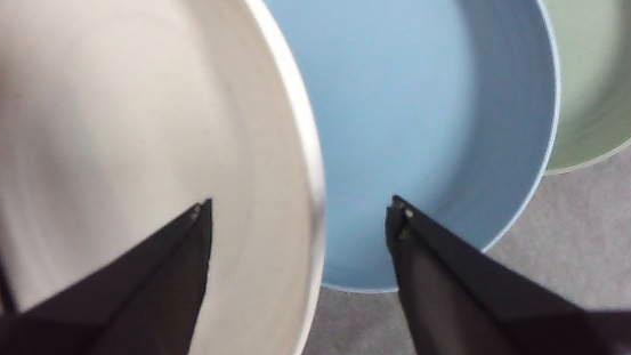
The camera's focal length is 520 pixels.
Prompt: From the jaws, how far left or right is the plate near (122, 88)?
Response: Left: 7.4 cm.

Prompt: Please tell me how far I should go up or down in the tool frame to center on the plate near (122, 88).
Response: Up: 0.5 cm.

